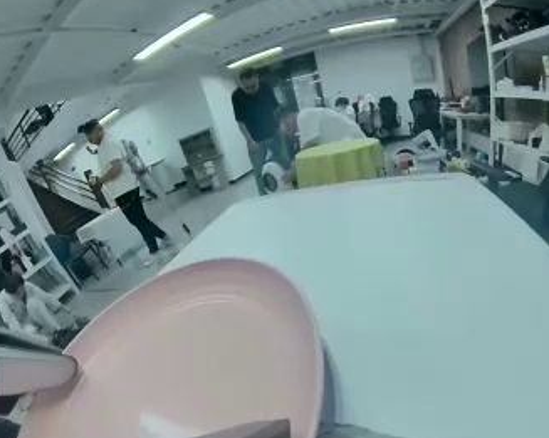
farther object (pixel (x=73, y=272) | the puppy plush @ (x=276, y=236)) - Not in this picture
Distance (pixel (x=130, y=255), the plate @ (x=185, y=361)) - 3.83 m
